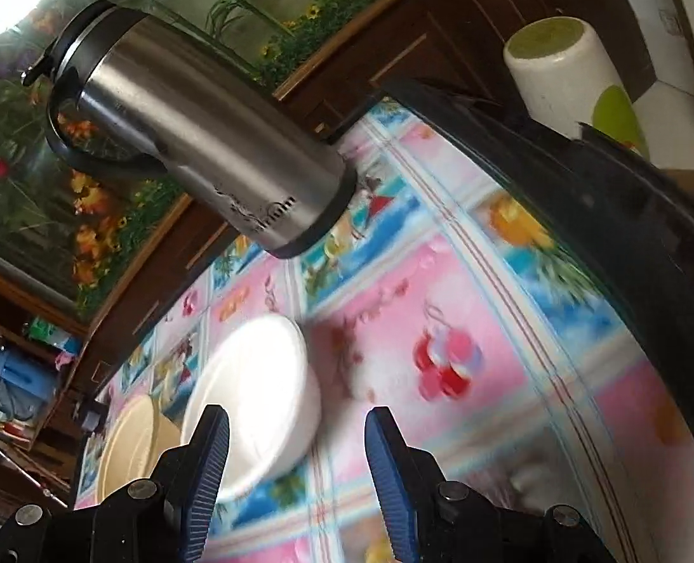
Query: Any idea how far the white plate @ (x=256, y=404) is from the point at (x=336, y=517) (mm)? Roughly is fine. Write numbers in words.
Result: One hundred twelve millimetres.
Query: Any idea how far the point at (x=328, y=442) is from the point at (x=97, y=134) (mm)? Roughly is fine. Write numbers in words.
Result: One thousand one hundred eighty-three millimetres.
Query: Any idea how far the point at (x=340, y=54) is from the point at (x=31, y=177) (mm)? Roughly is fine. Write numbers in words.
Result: One thousand sixty millimetres.
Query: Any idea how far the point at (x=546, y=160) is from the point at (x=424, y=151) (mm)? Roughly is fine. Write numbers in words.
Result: One hundred twenty-seven millimetres.
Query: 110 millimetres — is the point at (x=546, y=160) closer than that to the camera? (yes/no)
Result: No.
